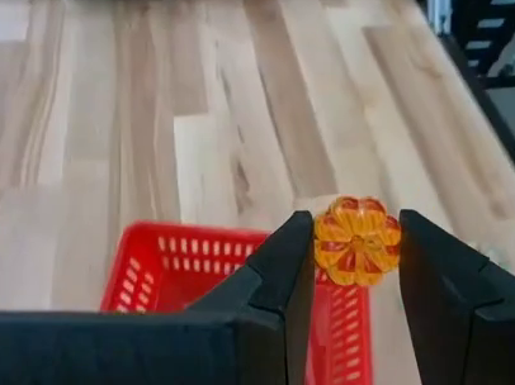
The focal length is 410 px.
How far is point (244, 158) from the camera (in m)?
0.36
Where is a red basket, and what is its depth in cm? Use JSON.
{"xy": [184, 279], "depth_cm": 28.9}
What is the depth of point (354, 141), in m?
0.39
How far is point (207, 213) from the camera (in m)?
0.33
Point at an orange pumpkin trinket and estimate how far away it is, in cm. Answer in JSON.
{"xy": [357, 245], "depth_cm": 10.6}
